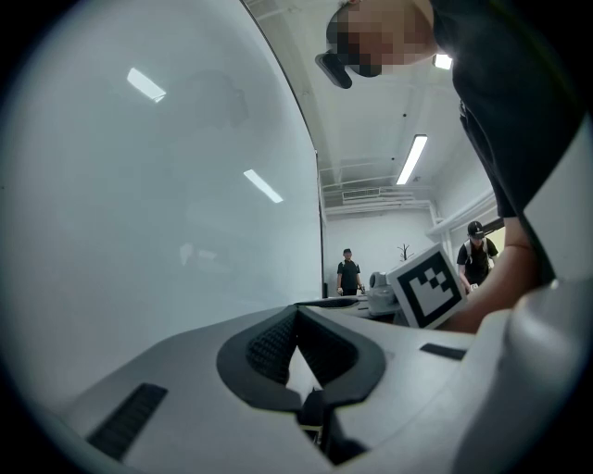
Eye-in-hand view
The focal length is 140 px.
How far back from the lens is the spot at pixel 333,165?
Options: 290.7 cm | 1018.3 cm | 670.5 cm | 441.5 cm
290.7 cm
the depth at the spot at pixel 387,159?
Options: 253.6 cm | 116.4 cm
253.6 cm
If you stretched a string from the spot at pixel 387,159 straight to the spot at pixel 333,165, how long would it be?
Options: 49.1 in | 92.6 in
49.1 in
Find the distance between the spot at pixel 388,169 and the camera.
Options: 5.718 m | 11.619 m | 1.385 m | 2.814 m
2.814 m
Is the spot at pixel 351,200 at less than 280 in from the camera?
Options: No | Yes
Yes
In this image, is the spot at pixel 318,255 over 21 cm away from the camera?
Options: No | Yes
Yes
